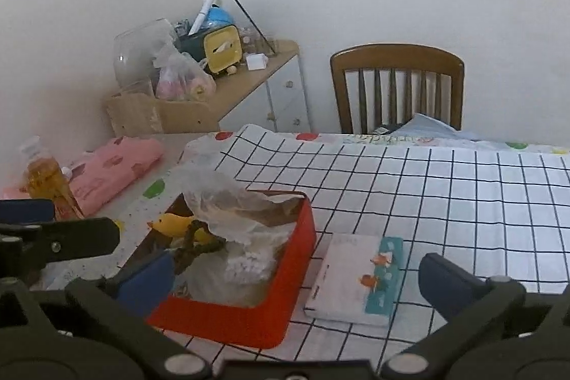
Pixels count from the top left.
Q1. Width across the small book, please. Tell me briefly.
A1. 8.6 centimetres

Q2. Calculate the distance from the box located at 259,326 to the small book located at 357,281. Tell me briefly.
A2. approx 11.1 centimetres

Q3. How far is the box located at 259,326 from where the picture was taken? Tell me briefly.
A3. I'd estimate 32.0 centimetres.

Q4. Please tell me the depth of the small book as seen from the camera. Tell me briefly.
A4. That's 36.9 centimetres.

